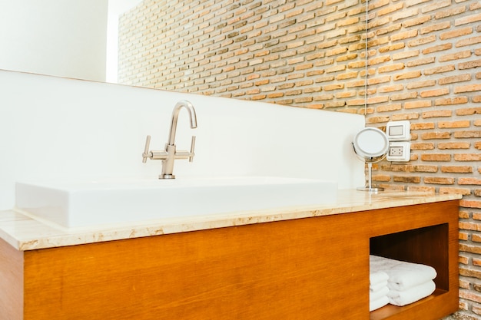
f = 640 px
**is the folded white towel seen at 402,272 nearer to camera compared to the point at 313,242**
nope

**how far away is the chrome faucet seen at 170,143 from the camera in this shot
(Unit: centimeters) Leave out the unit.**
236.5

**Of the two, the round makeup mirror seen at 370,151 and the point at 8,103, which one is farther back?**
round makeup mirror seen at 370,151

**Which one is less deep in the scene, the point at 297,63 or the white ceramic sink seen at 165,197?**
white ceramic sink seen at 165,197

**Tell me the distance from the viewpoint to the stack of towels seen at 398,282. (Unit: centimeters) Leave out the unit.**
262.9

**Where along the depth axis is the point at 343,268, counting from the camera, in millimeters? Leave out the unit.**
2267

